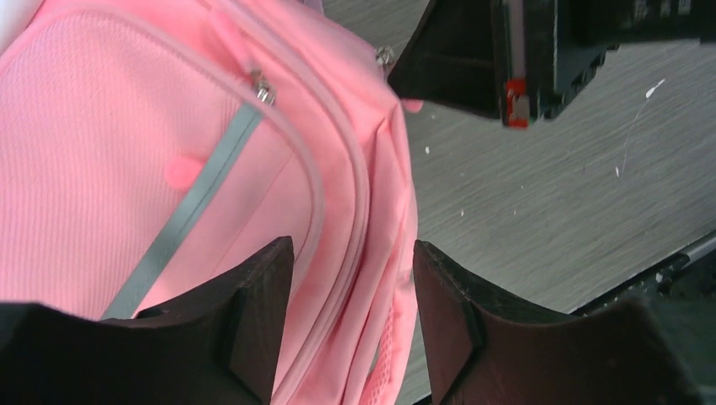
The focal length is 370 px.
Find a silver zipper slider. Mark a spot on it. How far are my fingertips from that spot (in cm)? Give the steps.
Where the fingertips would meet: pixel (350, 248), depth ≈ 14.9 cm
Silver zipper slider: pixel (262, 86), depth ≈ 16.6 cm
Forward = object depth - fingertip depth = 16.6 - 14.9 = 1.7 cm
Right of the fingertips ≈ -4.1 cm
Down from the fingertips ≈ -7.2 cm
Total distance = sqrt(forward^2 + right^2 + down^2) = sqrt(1.7^2 + (-4.1)^2 + (-7.2)^2) = 8.5 cm
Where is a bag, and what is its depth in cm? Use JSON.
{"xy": [202, 121], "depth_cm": 16.1}
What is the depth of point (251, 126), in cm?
16.4
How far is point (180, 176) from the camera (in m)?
0.16
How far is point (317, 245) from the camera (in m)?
0.18
